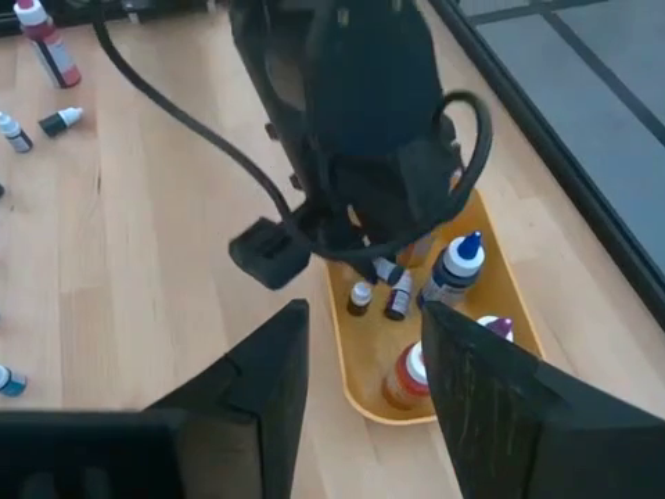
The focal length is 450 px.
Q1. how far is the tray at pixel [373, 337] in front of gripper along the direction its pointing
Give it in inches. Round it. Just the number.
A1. 10

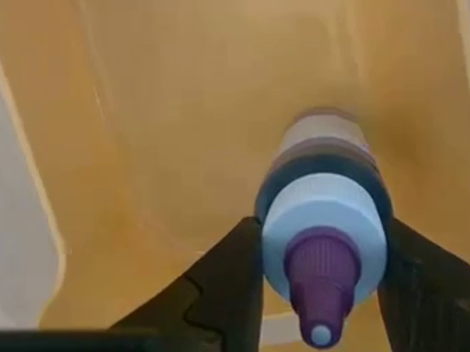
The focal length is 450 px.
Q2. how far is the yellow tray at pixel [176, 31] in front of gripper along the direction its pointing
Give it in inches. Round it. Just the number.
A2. 4

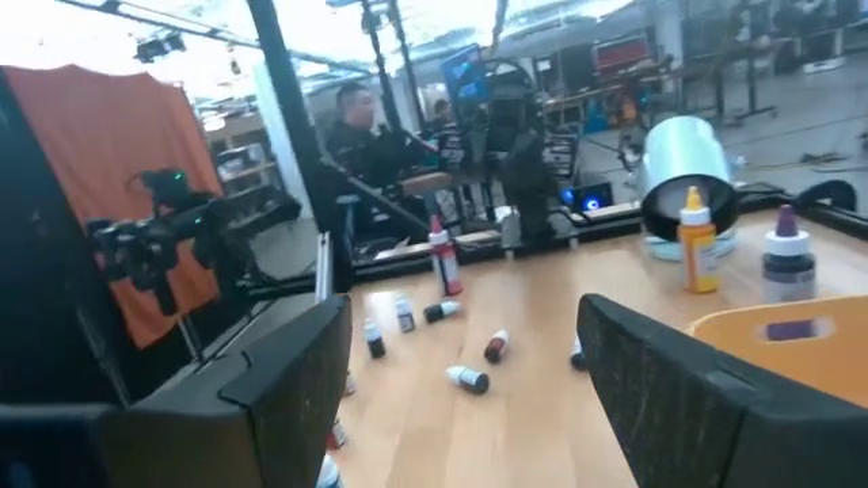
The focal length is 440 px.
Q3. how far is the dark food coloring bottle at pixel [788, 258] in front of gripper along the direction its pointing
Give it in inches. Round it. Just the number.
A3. 9

